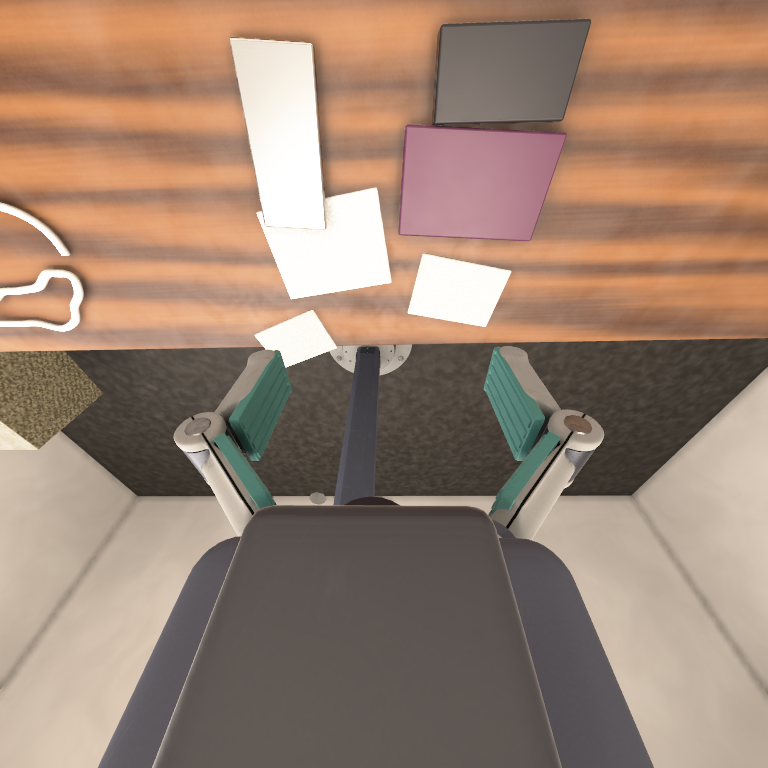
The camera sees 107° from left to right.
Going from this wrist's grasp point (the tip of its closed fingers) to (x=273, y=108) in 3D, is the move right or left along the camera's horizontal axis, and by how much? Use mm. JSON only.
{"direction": "left", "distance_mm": 88}

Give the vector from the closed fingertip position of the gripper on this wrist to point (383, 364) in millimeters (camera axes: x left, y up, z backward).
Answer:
(3, 74, -1039)

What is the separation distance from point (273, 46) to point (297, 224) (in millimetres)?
112

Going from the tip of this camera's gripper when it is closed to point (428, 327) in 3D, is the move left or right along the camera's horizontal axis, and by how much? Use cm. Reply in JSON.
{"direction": "right", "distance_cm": 5.5}

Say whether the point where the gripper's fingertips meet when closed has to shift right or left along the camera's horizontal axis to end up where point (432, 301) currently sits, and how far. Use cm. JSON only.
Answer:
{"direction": "right", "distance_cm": 5.5}

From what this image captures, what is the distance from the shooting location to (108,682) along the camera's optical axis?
54.88 inches

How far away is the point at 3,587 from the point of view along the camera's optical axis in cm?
140.3

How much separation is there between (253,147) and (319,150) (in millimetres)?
55

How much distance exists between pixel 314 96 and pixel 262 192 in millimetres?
84

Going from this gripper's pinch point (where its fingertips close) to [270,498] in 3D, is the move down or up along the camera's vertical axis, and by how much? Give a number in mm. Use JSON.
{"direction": "down", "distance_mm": 39}

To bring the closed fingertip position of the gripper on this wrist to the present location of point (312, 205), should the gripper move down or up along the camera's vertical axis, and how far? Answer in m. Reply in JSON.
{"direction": "up", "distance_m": 0.158}

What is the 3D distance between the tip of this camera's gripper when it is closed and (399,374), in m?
1.22

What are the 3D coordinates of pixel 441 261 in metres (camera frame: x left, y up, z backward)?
(-0.061, 0.130, -0.301)

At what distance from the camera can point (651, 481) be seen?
1872mm

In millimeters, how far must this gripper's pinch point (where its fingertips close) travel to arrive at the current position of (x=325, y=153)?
229

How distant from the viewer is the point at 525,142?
0.23 meters

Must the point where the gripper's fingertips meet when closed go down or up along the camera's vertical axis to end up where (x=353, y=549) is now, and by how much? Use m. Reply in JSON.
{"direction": "down", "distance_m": 0.026}

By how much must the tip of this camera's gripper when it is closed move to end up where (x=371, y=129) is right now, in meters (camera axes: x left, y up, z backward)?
(0.012, 0.205, -0.100)

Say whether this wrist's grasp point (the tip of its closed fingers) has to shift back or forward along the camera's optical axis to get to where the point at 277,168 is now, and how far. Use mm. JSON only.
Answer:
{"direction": "forward", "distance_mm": 110}

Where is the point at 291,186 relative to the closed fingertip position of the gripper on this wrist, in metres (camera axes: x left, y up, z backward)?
(0.084, 0.170, -0.118)
